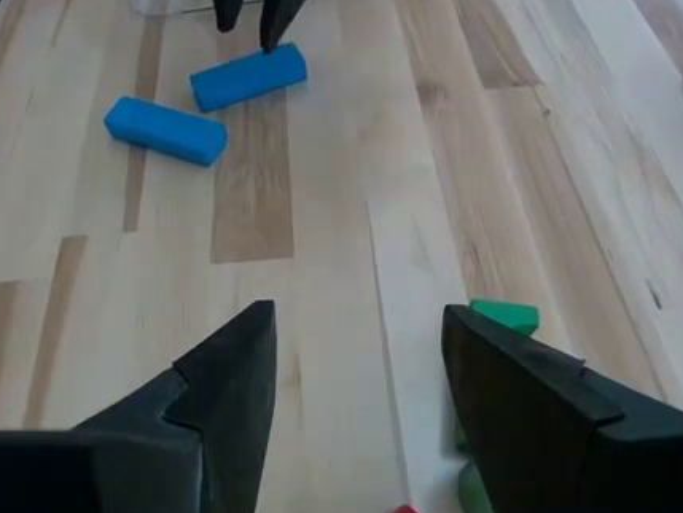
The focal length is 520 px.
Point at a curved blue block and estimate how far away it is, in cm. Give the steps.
Location: (261, 72)
Edge pixels: (194, 95), (303, 58)
Span in the image = sqrt((303 - 194)^2 + (95 - 58)^2) = 115 px
Real span ≈ 7.6 cm
Distance = focal length * real span / span in the image = 520 * 7.6 / 115 = 34.4 cm
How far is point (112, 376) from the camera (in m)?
0.250
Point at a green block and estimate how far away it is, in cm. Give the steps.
Location: (516, 314)
Edge pixels: (481, 300), (538, 324)
Span in the image = sqrt((538 - 481)^2 + (324 - 300)^2) = 62 px
Real span ≈ 2.6 cm
Distance = focal length * real span / span in the image = 520 * 2.6 / 62 = 21.8 cm
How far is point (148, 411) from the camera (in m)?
0.062
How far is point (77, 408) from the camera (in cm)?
24.3
